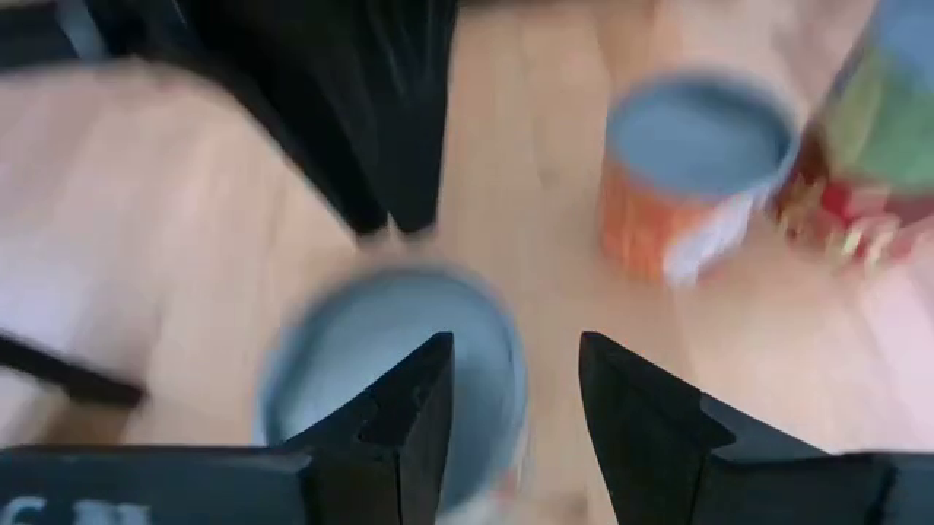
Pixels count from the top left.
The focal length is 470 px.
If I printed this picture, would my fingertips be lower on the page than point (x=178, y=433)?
no
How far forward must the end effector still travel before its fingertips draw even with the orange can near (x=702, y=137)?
~8.4 cm
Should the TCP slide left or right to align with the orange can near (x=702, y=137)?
right
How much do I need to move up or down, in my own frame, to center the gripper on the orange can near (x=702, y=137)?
4.1 cm up
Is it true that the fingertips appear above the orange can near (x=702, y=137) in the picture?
no
